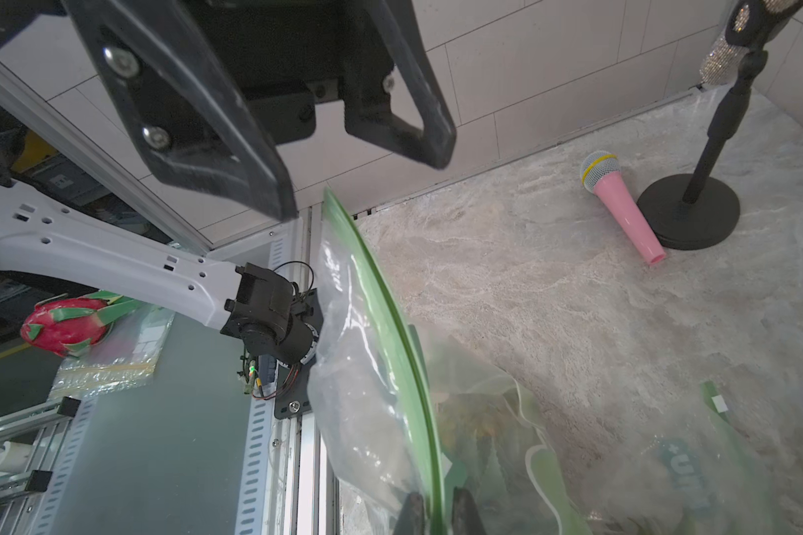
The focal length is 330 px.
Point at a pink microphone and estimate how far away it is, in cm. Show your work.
Pixel: (600, 174)
Edges: (591, 154), (645, 260)
Apparent span = √((645 - 591)² + (260 - 154)²) = 119 px
Physical span ≈ 16.4 cm
Distance from the camera = focal length · physical span / apparent span = 330 · 16.4 / 119 = 45.5 cm
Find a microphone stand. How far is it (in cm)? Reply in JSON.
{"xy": [690, 205], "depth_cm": 44.0}
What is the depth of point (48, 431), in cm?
62.0
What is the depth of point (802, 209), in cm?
41.2
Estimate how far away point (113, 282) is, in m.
0.340
